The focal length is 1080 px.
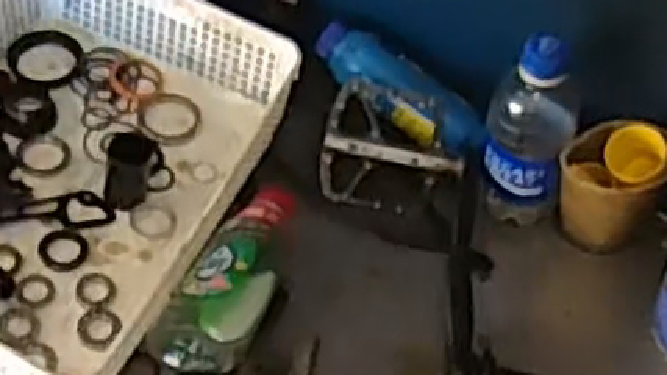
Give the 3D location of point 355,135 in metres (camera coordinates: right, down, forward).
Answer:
(0.016, -0.039, 0.806)

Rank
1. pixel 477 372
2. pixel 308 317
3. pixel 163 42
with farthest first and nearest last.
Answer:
1. pixel 163 42
2. pixel 308 317
3. pixel 477 372

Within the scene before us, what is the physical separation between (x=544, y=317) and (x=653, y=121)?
16.4 centimetres

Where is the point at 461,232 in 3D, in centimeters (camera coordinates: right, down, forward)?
(9.0, 3.1, 75.9)

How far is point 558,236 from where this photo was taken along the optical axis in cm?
82.7

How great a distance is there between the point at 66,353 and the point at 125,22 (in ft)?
0.98

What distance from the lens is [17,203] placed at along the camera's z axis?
0.77 metres

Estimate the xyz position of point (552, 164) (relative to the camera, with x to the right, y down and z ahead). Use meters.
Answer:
(0.155, -0.016, 0.771)

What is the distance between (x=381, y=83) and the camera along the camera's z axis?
824 millimetres

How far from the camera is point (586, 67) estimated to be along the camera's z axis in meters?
0.74

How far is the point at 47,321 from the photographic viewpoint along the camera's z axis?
721 mm

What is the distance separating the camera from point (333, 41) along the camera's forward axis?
828mm

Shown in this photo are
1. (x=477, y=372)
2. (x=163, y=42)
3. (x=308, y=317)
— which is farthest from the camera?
(x=163, y=42)

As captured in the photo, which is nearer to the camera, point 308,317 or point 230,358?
point 230,358

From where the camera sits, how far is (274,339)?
0.75 m

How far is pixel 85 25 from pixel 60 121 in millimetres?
100

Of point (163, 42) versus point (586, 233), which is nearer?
point (586, 233)

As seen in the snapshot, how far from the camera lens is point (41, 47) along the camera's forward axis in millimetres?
868

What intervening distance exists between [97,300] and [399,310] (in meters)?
0.21

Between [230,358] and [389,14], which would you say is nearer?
[230,358]

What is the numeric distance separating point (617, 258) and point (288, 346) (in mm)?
262

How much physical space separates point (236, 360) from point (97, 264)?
0.13m

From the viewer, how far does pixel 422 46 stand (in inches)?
32.51
